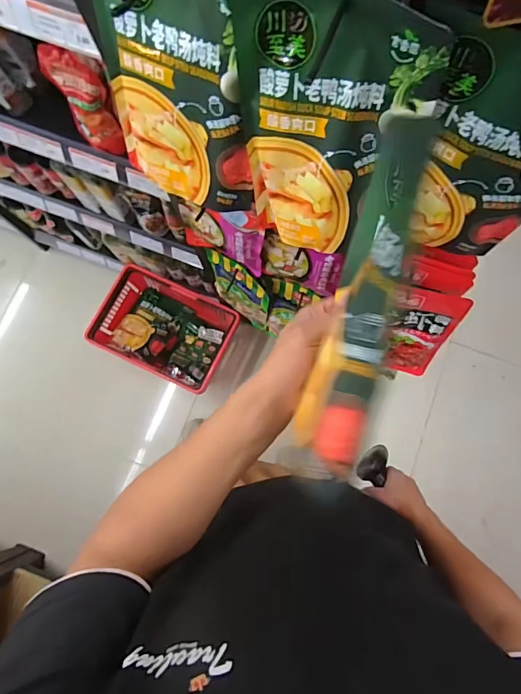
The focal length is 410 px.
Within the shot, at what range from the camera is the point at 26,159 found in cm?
92.5

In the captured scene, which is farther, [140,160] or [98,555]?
[140,160]

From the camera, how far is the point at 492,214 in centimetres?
43.1

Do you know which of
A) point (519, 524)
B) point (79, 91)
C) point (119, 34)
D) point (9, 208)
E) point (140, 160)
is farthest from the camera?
point (519, 524)

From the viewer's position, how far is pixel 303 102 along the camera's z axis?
1.274 ft

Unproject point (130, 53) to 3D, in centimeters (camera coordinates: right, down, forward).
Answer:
(-13.0, -29.7, 42.3)

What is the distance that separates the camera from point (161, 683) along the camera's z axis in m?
0.226

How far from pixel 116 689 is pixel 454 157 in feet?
1.581

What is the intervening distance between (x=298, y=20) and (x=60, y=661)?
0.488 metres

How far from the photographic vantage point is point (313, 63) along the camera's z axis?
36.2 centimetres

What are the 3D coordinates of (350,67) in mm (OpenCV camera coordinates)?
(81, -247, 355)

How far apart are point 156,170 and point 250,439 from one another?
353 millimetres

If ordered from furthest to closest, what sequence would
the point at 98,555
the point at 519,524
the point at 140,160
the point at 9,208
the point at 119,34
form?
1. the point at 519,524
2. the point at 9,208
3. the point at 140,160
4. the point at 119,34
5. the point at 98,555

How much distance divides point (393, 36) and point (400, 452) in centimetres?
111.4

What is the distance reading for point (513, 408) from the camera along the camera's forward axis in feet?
6.365

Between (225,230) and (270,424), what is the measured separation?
432 mm

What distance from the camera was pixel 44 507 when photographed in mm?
1912

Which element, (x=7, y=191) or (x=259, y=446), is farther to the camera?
(x=7, y=191)

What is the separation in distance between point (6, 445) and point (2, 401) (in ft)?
0.608

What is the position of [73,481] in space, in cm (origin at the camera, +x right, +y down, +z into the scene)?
(-85.6, 62.1, 198.3)

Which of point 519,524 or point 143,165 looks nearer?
point 143,165

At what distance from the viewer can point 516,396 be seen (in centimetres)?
193.1

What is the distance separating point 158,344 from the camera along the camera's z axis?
4.592 ft
